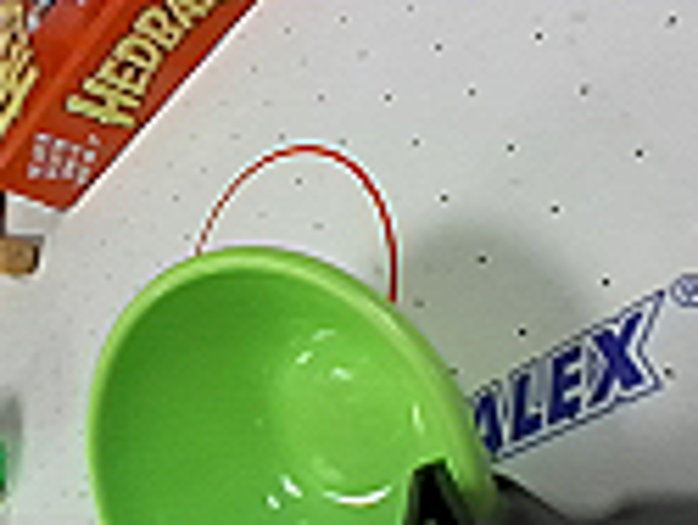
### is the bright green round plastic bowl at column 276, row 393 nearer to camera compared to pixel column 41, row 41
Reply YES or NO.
YES

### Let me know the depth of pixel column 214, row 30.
26.7 cm

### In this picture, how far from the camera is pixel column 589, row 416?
12.5 cm

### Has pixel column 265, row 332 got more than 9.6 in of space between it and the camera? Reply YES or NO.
NO

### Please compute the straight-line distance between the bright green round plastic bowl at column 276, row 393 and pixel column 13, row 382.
31.2 cm

